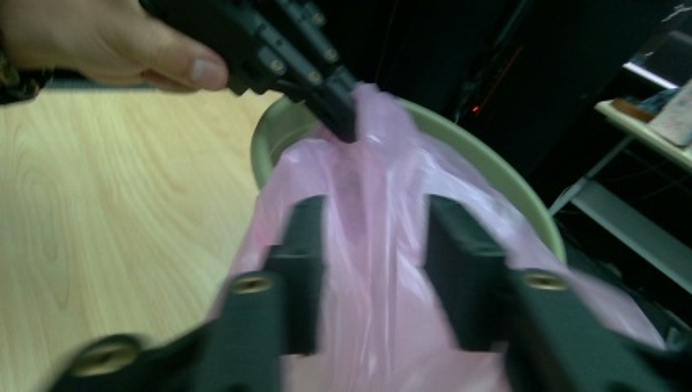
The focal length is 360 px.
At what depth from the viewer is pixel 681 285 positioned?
150.3cm

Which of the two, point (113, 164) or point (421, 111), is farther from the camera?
point (113, 164)

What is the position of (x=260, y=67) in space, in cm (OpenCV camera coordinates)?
(-4.1, -6.2, 17.0)

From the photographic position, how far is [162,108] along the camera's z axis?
1.668 ft

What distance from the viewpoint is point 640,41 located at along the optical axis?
1252 millimetres

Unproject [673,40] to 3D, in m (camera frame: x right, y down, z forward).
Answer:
(1.254, -0.596, 1.352)

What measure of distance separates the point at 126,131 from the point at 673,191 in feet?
6.732

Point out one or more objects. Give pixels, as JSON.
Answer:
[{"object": "pink bag", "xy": [376, 245]}]

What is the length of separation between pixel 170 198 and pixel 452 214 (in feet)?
1.251

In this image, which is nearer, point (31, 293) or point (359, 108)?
point (359, 108)

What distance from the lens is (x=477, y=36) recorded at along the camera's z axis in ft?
4.761

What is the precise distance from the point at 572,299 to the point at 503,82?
6.588 feet

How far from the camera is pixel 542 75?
1.579 meters

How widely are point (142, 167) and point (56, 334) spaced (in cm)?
20.5

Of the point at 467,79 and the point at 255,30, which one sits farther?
the point at 467,79

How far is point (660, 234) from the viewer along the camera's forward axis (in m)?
1.541

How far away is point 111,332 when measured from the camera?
28.2cm

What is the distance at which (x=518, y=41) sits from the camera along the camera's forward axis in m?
1.732
